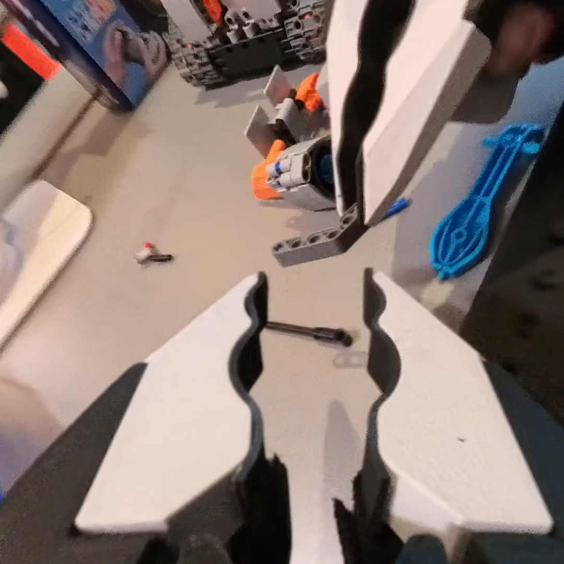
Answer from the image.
* **depth to the spot at pixel column 257, row 539:** 18.3 centimeters
* **viewer distance to the spot at pixel column 303, row 115:** 29.4 centimeters
* **the spot at pixel column 450, row 451 z distance from camera:** 6.8 centimeters
* **sensor-to-spot at pixel column 371, row 42 distance:** 15.2 centimeters
